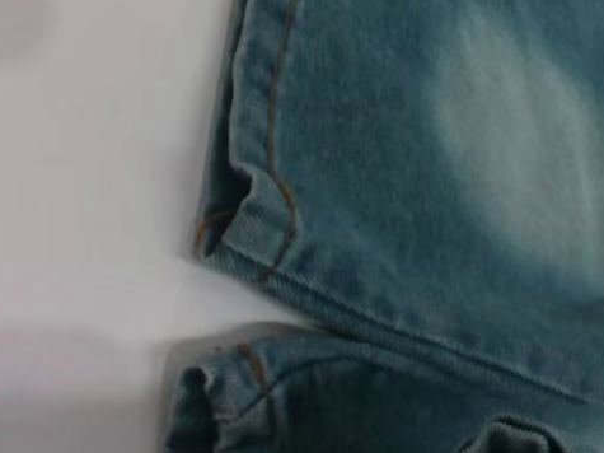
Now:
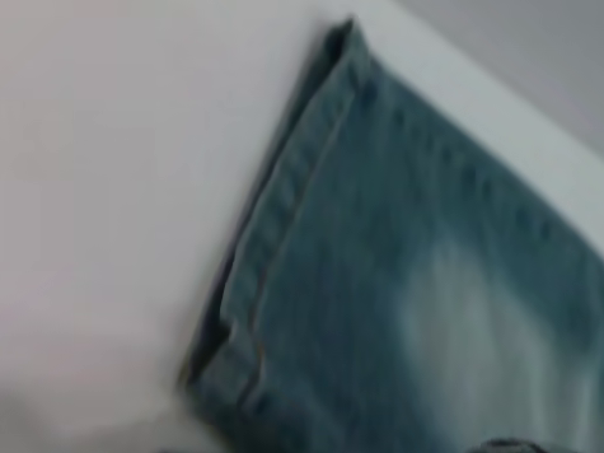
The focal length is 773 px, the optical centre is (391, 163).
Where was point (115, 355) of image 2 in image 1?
[95, 17]
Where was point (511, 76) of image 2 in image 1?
out of view
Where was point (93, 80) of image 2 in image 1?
out of view
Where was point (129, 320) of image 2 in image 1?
out of view
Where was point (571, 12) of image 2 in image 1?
out of view
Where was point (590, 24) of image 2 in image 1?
out of view
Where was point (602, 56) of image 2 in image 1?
out of view
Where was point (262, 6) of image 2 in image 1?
out of view
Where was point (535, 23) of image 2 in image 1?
out of view
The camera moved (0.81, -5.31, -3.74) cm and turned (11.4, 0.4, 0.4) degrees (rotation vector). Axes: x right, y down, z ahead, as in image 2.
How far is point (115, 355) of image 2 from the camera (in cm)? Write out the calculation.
Same point in image 1: (95, 17)
Lens distortion: small
Without the rotation = (95, 17) rotated by (-11.4, -0.4, -0.4) degrees = (93, 174)
Parallax in y = 174 - 355 = -181 px
Pixels from centre = 174 - 163 = 11 px
Depth = (focal length · move down - pixels from centre · move ahead) / parallax = (773 · (-5.31) - 11 · (-3.74)) / (-181) = (-4104.63 - (-41.14)) / (-181) = -4063.49 / (-181) = 22.5 cm
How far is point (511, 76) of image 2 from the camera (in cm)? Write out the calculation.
Same point in image 1: out of view, so can't triangulate
Depth ≈ 45.0 cm
